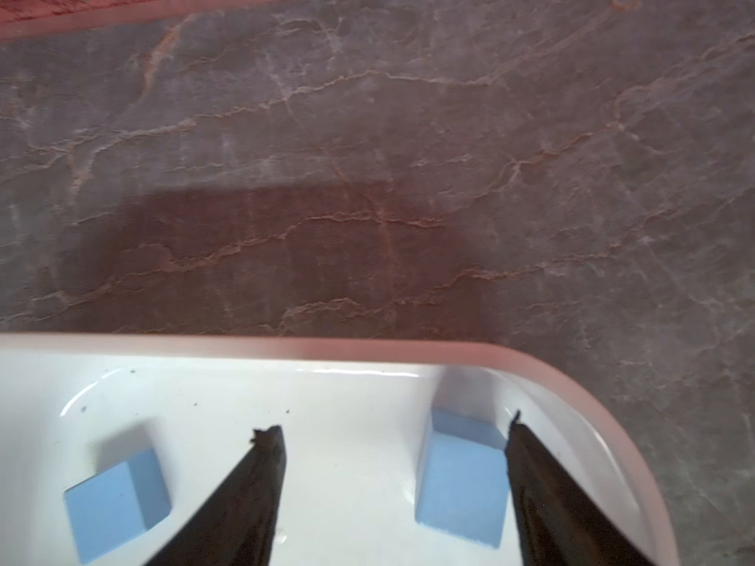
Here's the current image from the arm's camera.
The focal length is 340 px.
Is the small blue block seen at (x=117, y=504) positioned less than 300 millimeters from the arm's fingertips? Yes or no?
=> Yes.
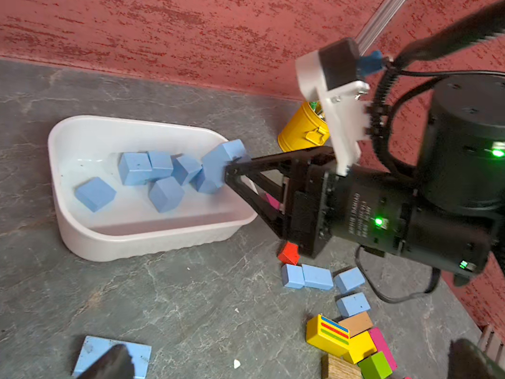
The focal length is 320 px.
Is the white tray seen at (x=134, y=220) positioned less than 700 millimeters from the arm's fingertips? Yes or no?
=> Yes.
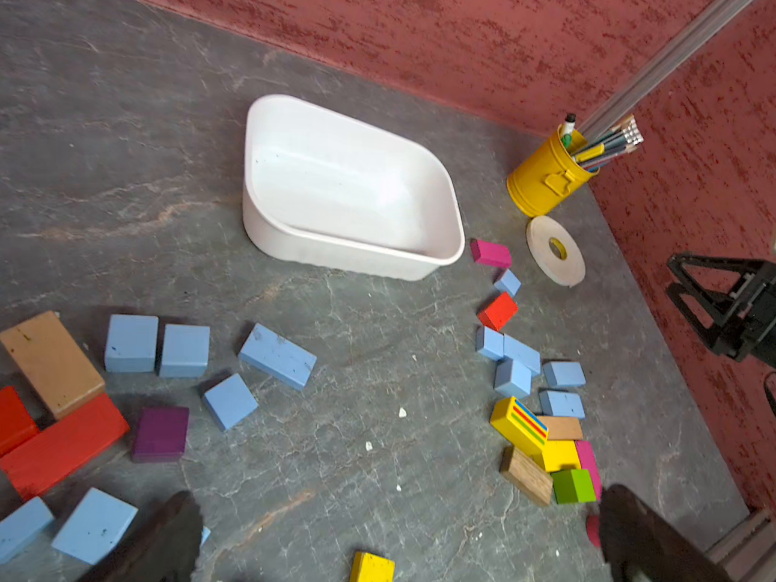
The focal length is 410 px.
Is the white tub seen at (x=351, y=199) positioned less than 910 millimeters from the arm's fingertips? Yes or no?
=> Yes.
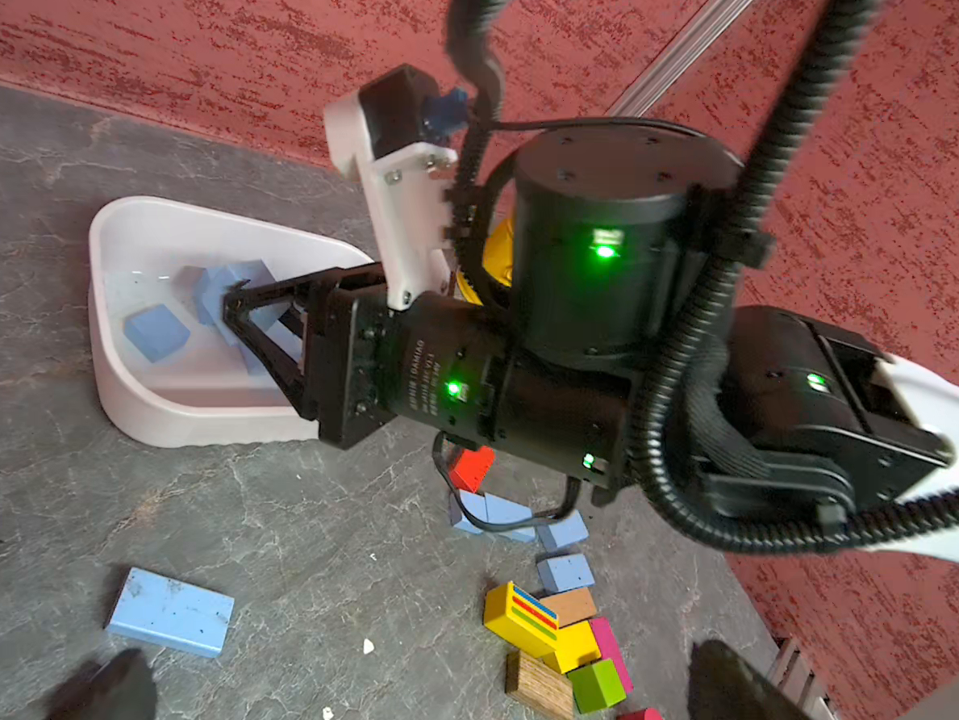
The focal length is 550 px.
Is the light blue building block seen at (x=173, y=614) positioned less than 400 millimeters from the arm's fingertips? Yes or no?
=> Yes.
